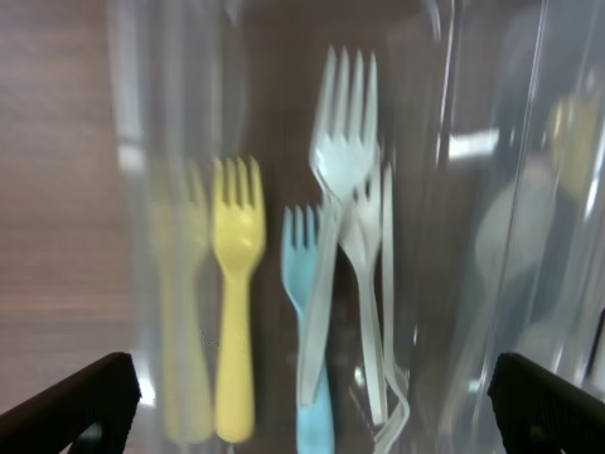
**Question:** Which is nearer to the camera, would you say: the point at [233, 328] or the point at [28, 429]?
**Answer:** The point at [28, 429].

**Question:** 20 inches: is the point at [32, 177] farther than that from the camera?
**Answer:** No.

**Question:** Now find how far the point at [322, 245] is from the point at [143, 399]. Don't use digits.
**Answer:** Five inches.

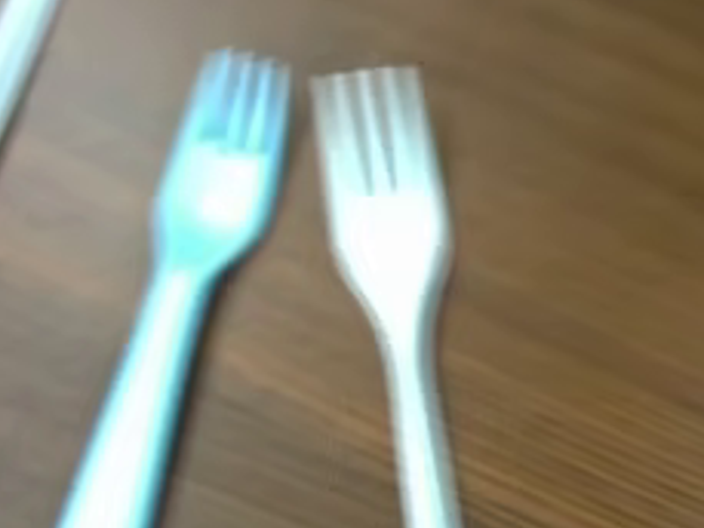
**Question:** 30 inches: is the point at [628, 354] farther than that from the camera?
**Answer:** No.

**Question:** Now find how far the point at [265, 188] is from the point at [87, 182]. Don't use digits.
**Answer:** Two inches.

